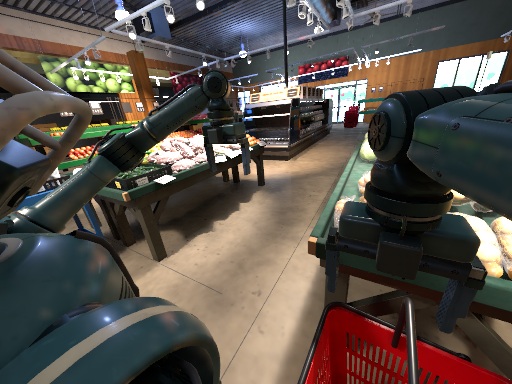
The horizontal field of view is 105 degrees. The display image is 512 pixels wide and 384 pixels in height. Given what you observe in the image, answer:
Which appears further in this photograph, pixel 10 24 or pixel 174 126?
pixel 10 24

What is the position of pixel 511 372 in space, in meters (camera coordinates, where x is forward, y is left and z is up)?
(0.629, -0.822, -0.580)

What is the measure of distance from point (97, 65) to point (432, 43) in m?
13.649

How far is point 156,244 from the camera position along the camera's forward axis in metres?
1.705

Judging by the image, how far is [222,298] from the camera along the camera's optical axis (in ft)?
4.425

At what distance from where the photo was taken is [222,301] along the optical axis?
1.327m

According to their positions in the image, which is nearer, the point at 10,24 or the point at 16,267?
the point at 16,267

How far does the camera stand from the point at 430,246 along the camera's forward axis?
181 mm

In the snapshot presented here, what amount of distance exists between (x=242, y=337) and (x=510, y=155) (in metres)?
1.329

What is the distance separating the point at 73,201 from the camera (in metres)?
0.422

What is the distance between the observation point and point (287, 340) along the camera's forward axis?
106.6cm

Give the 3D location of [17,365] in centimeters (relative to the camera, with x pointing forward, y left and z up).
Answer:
(11.5, 14.0, -10.2)

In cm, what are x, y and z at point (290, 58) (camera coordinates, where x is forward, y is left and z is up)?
(1183.5, -208.7, 807.6)

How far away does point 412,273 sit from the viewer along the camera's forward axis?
17.7 centimetres

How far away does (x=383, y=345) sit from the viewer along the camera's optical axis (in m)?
0.665

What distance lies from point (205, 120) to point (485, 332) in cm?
624.2

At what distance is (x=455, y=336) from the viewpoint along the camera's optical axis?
1.009m

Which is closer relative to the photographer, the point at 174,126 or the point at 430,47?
the point at 174,126

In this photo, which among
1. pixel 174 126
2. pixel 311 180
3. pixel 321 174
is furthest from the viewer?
pixel 321 174

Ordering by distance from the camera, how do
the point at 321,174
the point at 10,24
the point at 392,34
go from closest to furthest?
the point at 321,174
the point at 10,24
the point at 392,34

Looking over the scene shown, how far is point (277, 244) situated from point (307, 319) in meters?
0.728

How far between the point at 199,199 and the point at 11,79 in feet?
9.686

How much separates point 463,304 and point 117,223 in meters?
2.322
